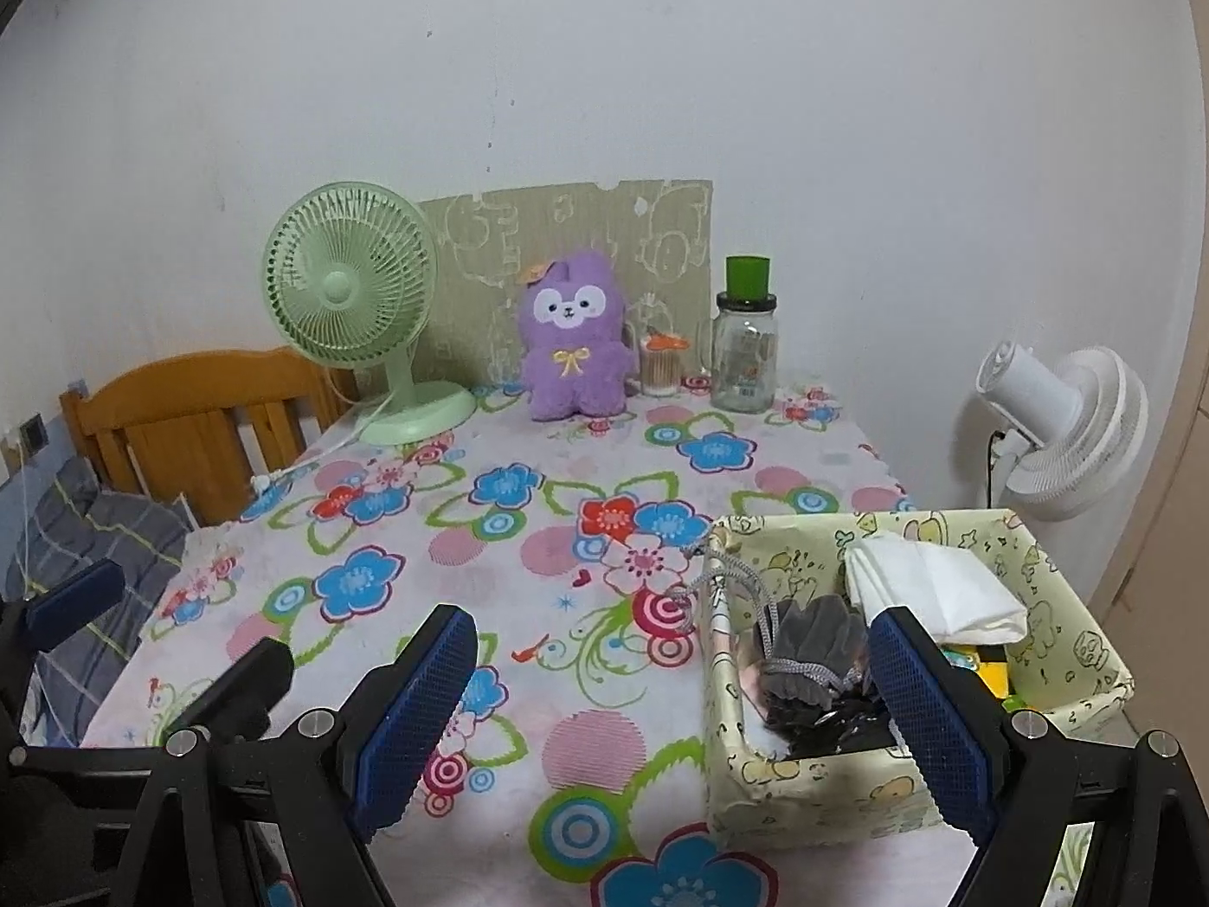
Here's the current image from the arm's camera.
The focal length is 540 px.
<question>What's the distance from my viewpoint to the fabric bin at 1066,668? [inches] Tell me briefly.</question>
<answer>The distance between the lens and the fabric bin at 1066,668 is 8.1 in.</answer>
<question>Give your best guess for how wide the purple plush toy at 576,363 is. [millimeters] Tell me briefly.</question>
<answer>Edge to edge, the purple plush toy at 576,363 spans 121 mm.</answer>
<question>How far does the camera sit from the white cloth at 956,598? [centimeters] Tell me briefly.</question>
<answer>The white cloth at 956,598 sits 22.8 cm from the camera.</answer>
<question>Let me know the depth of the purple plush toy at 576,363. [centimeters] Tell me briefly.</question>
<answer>The camera sees the purple plush toy at 576,363 at a depth of 61.7 cm.</answer>
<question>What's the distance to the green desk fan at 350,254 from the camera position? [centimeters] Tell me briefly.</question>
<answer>Along the camera's viewing axis, the green desk fan at 350,254 is 44.8 cm out.</answer>
